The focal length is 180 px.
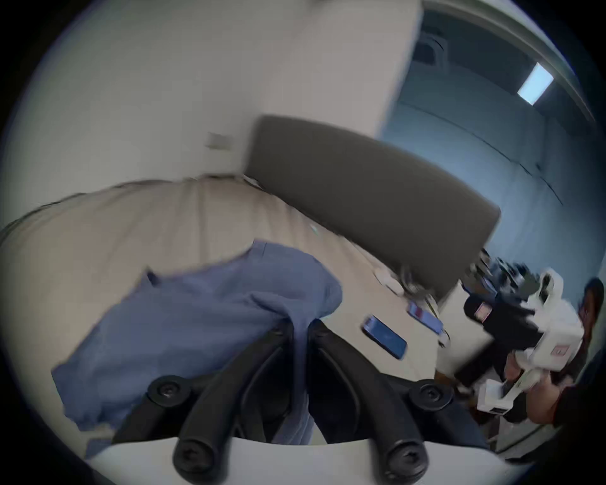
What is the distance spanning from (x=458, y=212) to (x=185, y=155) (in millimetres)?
1413

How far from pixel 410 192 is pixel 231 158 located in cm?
113.2

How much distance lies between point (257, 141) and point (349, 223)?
0.845m

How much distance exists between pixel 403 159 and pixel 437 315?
0.651 metres

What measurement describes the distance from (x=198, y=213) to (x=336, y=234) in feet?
2.079

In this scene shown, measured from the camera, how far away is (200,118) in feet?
2.537

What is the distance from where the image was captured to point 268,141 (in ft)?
3.342

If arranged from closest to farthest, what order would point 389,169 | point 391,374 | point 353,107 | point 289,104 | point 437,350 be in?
1. point 391,374
2. point 437,350
3. point 389,169
4. point 353,107
5. point 289,104

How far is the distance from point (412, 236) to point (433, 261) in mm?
139

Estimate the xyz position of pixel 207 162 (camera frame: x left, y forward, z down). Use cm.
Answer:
(62.9, 99.8, -53.3)

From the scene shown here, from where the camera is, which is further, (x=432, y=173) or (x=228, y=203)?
(x=228, y=203)

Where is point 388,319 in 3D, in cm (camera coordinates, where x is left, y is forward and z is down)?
(-26.0, 47.9, 23.4)

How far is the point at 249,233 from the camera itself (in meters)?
0.633

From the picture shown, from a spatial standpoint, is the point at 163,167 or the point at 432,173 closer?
the point at 432,173

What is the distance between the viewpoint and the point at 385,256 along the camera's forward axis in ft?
2.462

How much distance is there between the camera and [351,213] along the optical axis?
806 mm

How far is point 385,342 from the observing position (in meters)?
0.395

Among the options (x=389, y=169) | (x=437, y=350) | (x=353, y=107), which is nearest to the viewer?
(x=437, y=350)

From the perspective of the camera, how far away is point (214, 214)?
26.30 inches

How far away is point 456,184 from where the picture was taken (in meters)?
0.492

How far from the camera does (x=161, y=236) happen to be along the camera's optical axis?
17.88 inches

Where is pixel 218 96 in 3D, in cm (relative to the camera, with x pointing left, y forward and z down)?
(50.7, 75.9, -88.2)

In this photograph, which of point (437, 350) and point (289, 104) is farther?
point (289, 104)
